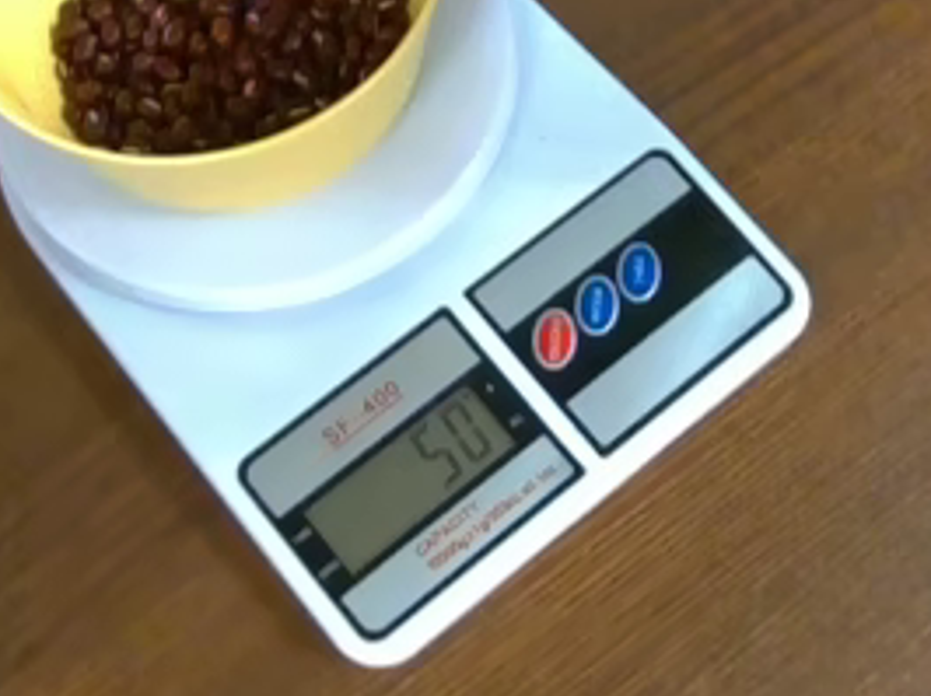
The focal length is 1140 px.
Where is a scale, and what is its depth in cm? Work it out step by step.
Pixel: (421, 351)
Edge pixels: (164, 418), (603, 71)
Size in the image = √((603 − 164)² + (418 − 71)²) = 560 px
Real size ≈ 15.1 cm
Depth = focal length × real size ÷ size in the image = 1140 × 15.1 ÷ 560 = 30.7 cm
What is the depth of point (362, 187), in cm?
28.8
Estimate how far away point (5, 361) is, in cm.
31.9
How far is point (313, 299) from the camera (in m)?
0.287
